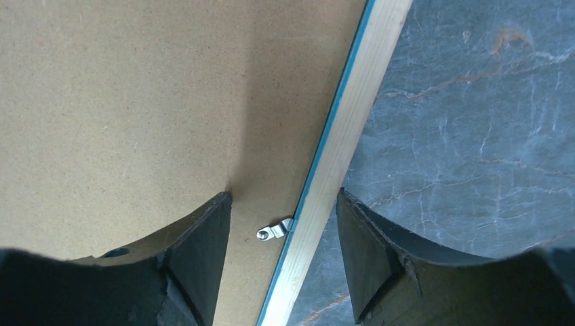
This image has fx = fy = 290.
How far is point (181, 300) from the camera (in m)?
0.08
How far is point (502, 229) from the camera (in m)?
0.18
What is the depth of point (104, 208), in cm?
15.3
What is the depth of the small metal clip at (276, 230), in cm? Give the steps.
Actual size ≈ 2.1 cm
Opposite edges: (258, 238), (292, 224)
Apparent size = √((292 − 258)² + (238 − 224)²) = 37 px
Depth = focal length × actual size ÷ apparent size = 290 × 2.1 ÷ 37 = 16.5 cm
